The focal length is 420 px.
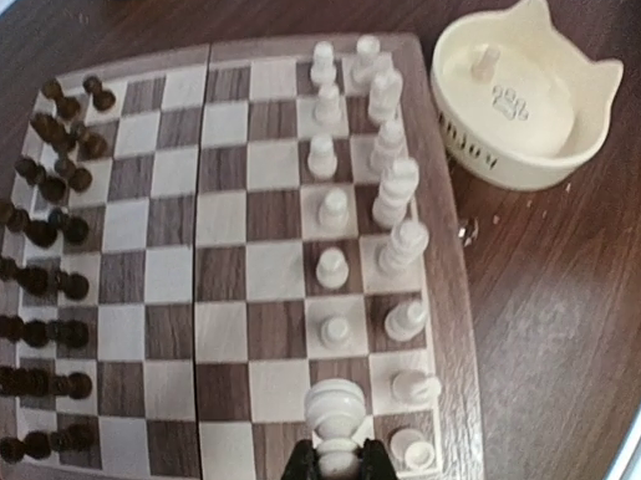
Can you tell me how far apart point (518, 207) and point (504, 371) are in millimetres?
103

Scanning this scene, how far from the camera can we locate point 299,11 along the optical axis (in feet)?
0.99

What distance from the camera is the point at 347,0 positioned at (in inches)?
12.04

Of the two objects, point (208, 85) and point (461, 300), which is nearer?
point (461, 300)

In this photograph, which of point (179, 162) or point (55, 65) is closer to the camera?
point (179, 162)

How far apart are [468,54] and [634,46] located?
0.664ft

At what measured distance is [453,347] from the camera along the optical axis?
20.0 centimetres

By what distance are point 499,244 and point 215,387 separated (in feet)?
0.60

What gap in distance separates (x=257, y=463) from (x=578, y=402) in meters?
0.19

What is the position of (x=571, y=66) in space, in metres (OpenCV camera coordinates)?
(0.181, -0.127, 0.249)

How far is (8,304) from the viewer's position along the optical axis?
0.21 m

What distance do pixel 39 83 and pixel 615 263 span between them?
1.561 feet

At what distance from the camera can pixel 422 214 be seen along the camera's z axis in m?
0.22

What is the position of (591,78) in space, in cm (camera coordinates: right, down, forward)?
(18.9, -11.3, 23.6)

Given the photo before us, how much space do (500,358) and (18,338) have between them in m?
0.27

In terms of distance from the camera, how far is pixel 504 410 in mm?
210

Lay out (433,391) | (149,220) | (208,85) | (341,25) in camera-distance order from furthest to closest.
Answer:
(341,25)
(208,85)
(149,220)
(433,391)

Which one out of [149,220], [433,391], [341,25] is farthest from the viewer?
[341,25]

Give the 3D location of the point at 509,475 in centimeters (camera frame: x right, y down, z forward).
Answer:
(10.8, 13.6, 19.8)

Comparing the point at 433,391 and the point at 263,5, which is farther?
the point at 263,5

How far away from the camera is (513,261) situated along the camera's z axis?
23.6 cm

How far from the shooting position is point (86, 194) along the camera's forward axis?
0.23 m

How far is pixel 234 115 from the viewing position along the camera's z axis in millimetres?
243
